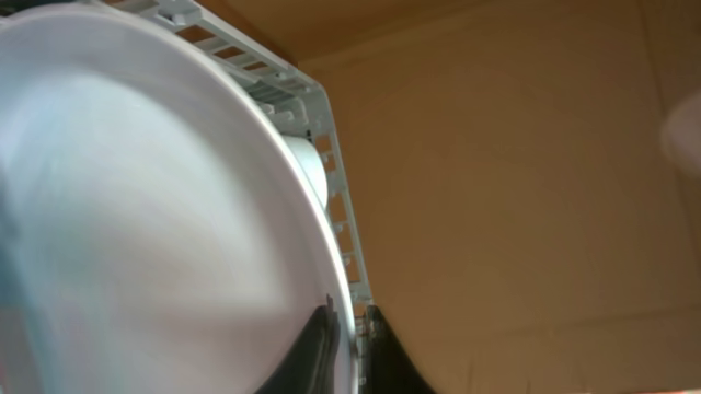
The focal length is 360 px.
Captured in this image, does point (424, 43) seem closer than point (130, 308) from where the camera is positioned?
No

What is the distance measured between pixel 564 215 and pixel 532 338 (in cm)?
24.7

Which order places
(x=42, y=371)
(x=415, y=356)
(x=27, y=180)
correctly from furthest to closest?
(x=415, y=356)
(x=42, y=371)
(x=27, y=180)

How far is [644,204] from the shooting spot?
2.036 feet

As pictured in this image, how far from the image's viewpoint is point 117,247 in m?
0.128

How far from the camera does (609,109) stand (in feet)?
2.036

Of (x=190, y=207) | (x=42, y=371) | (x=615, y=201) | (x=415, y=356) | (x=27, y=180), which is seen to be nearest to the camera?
(x=190, y=207)

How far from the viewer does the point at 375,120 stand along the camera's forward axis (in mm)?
724

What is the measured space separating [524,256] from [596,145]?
0.239m

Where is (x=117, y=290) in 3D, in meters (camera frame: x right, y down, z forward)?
(-0.090, 0.035, 0.135)

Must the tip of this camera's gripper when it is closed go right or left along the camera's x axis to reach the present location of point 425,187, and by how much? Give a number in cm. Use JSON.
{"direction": "right", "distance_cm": 14.8}

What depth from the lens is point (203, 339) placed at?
0.410 feet

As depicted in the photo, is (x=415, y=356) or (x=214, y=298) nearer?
(x=214, y=298)

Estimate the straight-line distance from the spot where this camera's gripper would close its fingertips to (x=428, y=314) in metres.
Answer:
0.692

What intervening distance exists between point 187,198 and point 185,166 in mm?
10

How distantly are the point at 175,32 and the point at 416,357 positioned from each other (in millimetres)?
718

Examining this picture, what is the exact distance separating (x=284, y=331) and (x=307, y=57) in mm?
718

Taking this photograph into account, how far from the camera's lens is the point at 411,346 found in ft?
2.457

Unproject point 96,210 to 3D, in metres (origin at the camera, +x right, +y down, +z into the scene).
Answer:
(-0.091, 0.005, 0.126)

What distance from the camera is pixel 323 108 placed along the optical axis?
54.9 centimetres

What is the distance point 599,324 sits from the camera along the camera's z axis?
0.654 metres

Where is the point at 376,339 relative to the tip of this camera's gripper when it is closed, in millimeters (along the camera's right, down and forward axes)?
(6, -4, -21)

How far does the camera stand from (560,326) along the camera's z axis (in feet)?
2.200

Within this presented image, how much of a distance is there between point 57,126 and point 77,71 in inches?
0.96

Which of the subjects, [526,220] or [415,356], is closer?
[526,220]

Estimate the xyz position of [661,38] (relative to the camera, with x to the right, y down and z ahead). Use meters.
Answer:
(0.522, -0.269, 0.594)

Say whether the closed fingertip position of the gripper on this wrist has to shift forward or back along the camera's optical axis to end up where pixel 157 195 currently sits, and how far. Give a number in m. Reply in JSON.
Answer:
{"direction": "forward", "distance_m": 0.019}
